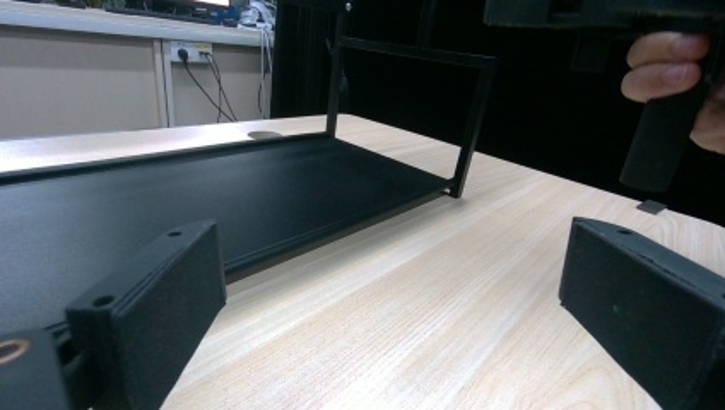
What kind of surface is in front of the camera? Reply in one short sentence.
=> It is a light tabletop with a wood-grain pattern.
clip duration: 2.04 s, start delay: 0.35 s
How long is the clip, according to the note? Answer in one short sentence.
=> The clip lasts 2.04 s.
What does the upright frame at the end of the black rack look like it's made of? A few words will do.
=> Black-painted metal, most likely
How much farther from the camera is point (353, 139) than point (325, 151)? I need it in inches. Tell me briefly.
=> Along the optical axis, point (353, 139) is offset behind point (325, 151) by 4.0 in.
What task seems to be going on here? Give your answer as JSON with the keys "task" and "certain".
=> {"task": "moving or positioning an open gripper near a black rack, with nothing held in its jaws yet", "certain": false}
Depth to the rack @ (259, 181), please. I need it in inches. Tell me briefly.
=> The range from the camera to the rack @ (259, 181) is 13.7 in.
